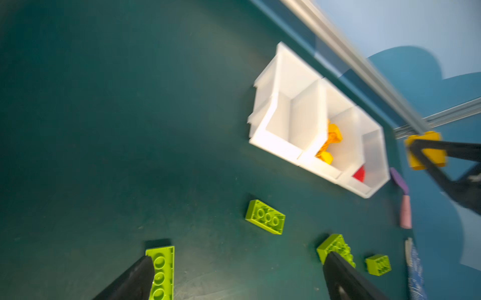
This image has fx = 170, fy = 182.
Decreasing the gripper's distance from the small lime-green plastic brick at pixel (263,216) requires a lateral move to the right.
Side of the gripper the small yellow plastic brick at pixel (436,155) is on (as seen in the image): right
Vertical direction in the photo, the small yellow plastic brick at pixel (436,155) to the small lime-green plastic brick at pixel (263,216): down.
